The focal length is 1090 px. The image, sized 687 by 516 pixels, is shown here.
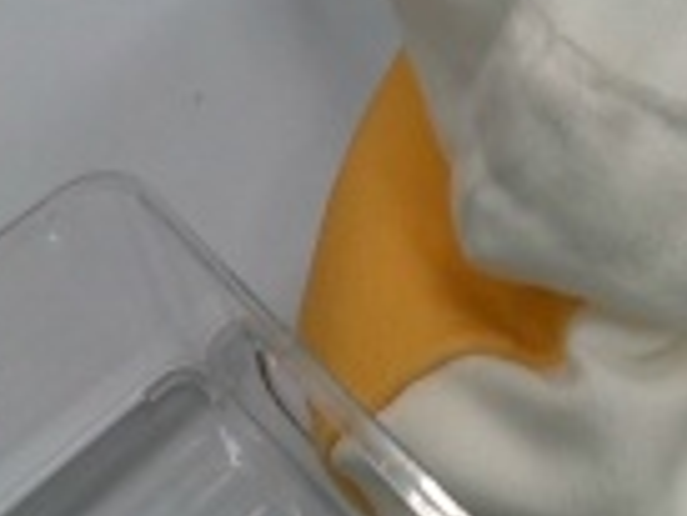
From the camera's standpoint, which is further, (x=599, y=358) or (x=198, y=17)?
(x=198, y=17)

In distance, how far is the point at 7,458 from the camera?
0.236m

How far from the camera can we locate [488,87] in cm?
15.4

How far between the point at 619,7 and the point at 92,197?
117 mm

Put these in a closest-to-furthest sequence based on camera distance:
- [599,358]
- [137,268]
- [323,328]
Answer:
[599,358] → [323,328] → [137,268]

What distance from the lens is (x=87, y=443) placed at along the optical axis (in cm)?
23.6

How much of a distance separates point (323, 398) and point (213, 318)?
87 mm

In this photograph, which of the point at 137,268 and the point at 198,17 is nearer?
the point at 137,268

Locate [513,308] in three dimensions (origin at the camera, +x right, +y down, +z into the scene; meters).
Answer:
(0.026, 0.008, 0.175)

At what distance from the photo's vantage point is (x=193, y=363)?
0.800 ft

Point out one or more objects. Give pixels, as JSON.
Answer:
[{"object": "bag", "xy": [604, 62]}]

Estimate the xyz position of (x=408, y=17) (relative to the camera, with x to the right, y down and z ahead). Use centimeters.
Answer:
(1.1, -4.1, 18.5)

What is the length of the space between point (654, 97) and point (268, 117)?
0.486 feet

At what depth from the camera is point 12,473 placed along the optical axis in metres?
0.234

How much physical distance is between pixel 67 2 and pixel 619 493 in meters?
0.214

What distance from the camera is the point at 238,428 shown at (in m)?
0.237

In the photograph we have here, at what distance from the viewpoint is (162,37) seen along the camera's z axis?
292 millimetres

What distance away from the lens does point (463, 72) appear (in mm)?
170
